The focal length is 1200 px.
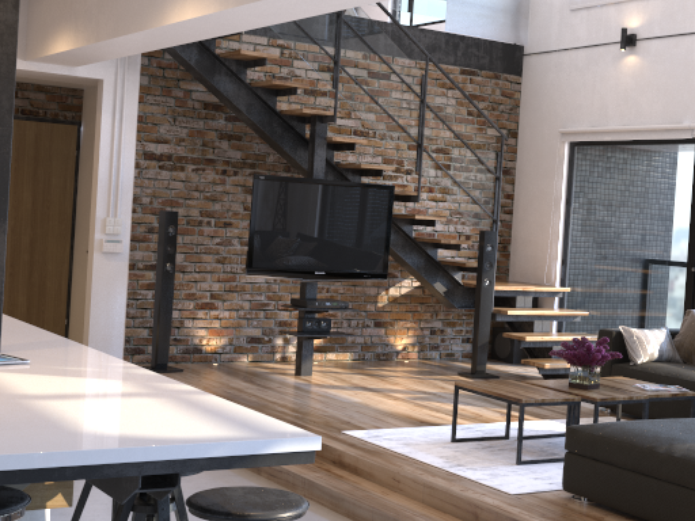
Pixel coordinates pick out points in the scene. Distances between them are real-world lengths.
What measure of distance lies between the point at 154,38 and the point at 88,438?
464 cm

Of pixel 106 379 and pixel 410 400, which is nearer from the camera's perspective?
pixel 106 379

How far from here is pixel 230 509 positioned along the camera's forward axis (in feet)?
11.2

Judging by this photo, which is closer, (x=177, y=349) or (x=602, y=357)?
(x=602, y=357)

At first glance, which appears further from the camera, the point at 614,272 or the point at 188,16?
the point at 614,272

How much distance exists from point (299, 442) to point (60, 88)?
8.42 metres

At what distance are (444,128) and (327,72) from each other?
3.71 ft

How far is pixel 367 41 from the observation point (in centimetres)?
923

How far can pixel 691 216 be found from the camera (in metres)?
9.30

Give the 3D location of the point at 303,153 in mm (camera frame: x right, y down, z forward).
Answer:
(-343, -843, 9590)

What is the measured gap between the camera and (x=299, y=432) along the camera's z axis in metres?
3.11

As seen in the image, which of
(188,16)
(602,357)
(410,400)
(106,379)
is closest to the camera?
(106,379)

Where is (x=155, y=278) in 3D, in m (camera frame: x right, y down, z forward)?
(-1.48, 0.14, 9.55)

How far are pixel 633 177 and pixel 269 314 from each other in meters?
3.24

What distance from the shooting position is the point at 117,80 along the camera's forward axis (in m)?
9.28

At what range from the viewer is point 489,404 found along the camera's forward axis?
27.4ft

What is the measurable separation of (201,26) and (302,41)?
2.49 m

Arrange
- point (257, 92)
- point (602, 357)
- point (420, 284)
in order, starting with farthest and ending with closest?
1. point (420, 284)
2. point (257, 92)
3. point (602, 357)

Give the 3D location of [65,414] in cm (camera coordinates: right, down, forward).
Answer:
(-72, 40, 321)

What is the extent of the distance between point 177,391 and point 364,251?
18.8 feet

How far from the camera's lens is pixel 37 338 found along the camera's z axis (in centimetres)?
484

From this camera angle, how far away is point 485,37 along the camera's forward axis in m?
10.9

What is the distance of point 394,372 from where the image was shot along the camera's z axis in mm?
9848
